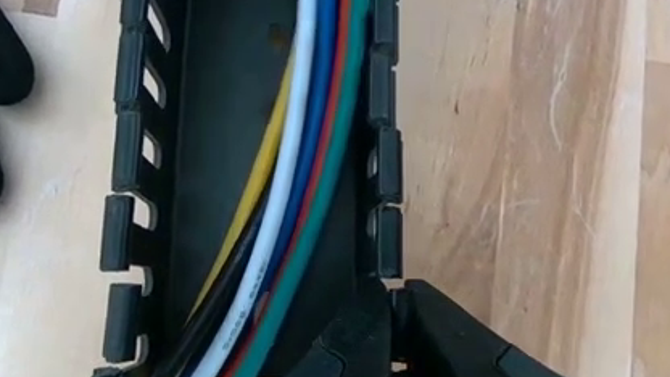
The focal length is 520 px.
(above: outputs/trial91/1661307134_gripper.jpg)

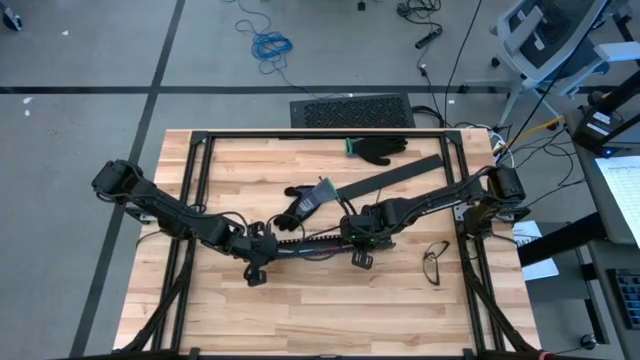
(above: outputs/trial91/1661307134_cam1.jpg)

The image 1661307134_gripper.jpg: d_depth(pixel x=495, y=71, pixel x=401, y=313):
7 cm.
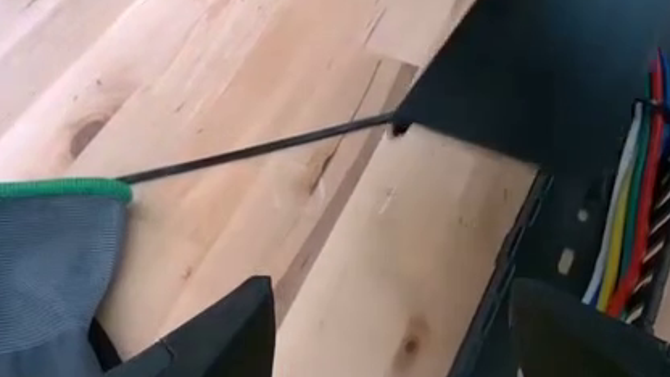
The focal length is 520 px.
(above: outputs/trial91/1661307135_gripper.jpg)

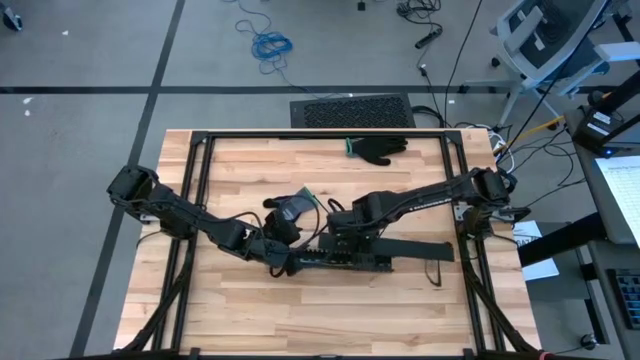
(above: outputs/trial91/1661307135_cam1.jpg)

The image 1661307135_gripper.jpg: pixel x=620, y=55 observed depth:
14 cm.
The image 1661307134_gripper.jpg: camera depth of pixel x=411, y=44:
16 cm.
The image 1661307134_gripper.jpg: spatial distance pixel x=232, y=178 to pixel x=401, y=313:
6 cm.
